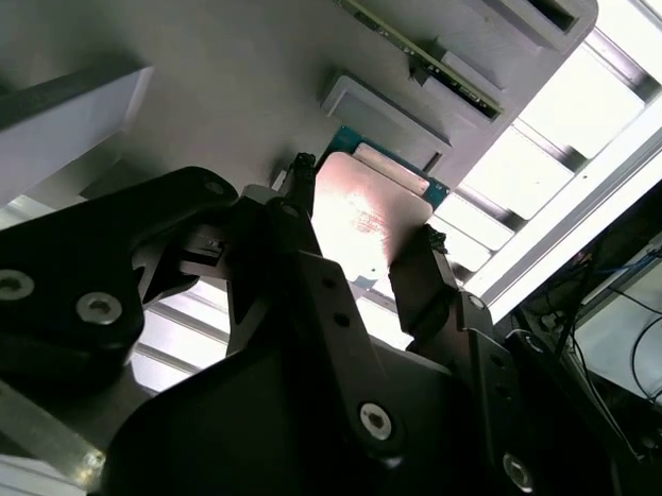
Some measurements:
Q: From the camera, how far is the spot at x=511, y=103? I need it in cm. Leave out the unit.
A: 17.6
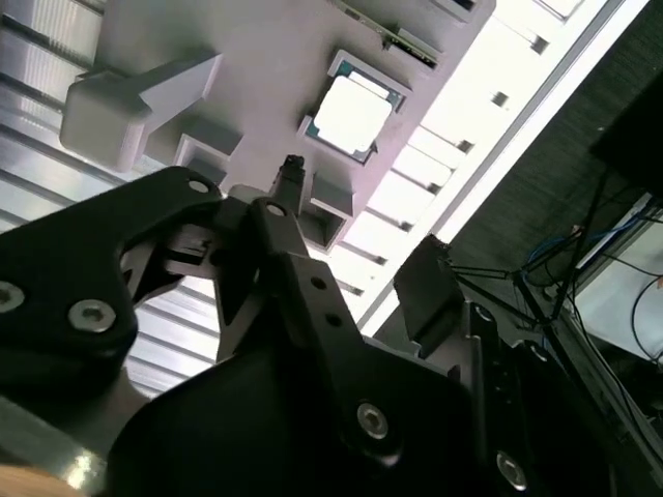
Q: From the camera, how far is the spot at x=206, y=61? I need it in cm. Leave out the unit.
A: 25.5
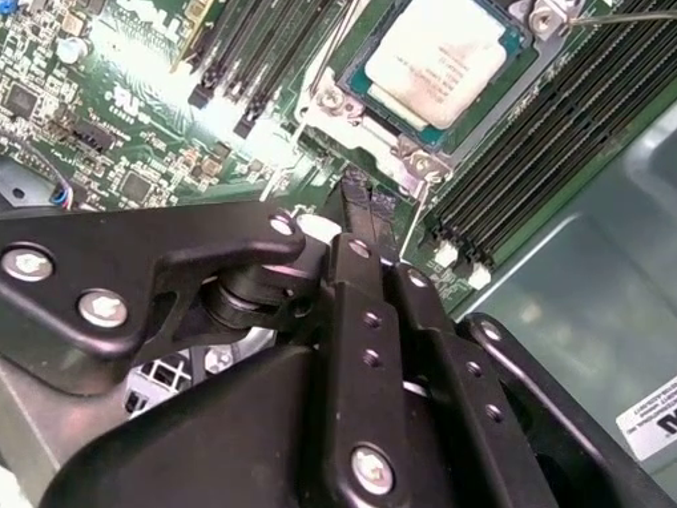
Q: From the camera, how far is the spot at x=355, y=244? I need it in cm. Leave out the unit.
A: 12.5
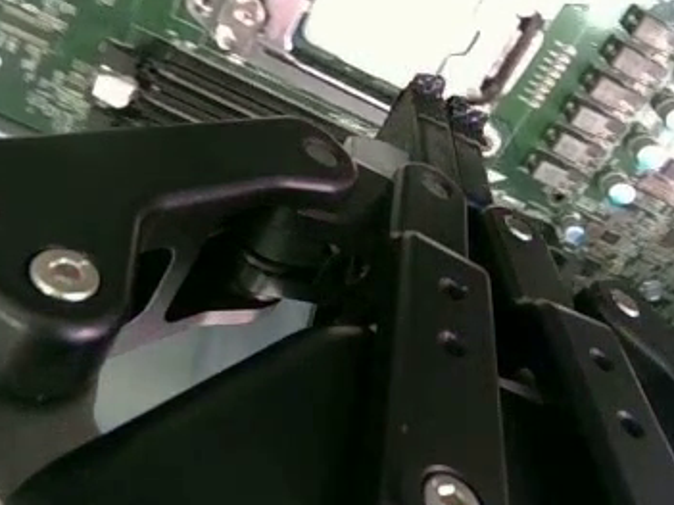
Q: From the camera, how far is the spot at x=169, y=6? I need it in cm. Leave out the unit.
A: 21.6
